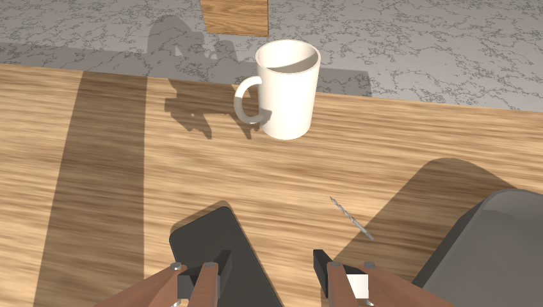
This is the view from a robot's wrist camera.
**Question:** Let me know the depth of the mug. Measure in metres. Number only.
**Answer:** 0.288

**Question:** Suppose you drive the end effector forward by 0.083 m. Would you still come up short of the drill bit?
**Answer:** yes

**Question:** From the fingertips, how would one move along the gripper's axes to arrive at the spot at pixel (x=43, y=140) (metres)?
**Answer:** 0.329 left, 0.086 up, 0.218 forward

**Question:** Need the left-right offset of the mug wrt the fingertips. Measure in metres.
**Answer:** 0.013 right

